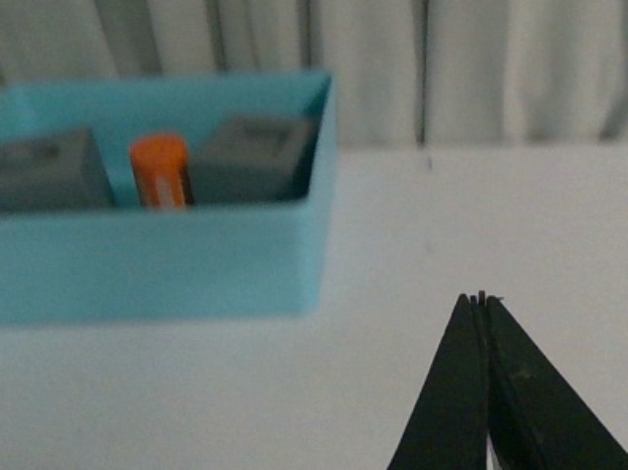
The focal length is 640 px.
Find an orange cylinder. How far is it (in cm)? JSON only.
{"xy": [158, 157], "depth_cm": 51.3}
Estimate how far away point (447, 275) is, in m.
0.515
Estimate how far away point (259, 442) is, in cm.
38.5
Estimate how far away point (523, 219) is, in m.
0.577
